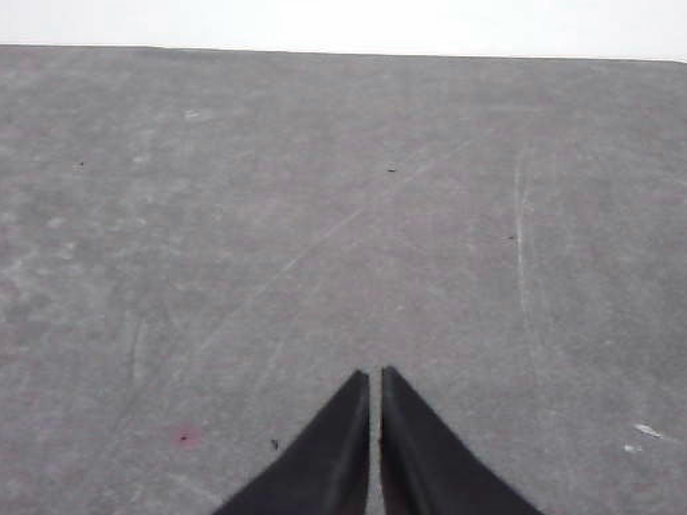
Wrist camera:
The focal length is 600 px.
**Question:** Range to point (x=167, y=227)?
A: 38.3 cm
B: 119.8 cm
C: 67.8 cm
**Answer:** A: 38.3 cm

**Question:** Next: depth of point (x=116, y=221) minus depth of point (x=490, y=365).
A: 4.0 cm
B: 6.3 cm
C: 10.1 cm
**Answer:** C: 10.1 cm

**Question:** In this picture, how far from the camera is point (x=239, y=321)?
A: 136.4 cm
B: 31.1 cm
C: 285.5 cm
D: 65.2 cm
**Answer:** B: 31.1 cm

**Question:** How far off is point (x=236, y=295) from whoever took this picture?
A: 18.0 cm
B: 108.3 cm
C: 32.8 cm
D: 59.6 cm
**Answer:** C: 32.8 cm

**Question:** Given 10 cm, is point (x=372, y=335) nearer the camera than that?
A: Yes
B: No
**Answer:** B: No

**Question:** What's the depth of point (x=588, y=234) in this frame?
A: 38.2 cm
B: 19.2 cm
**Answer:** A: 38.2 cm

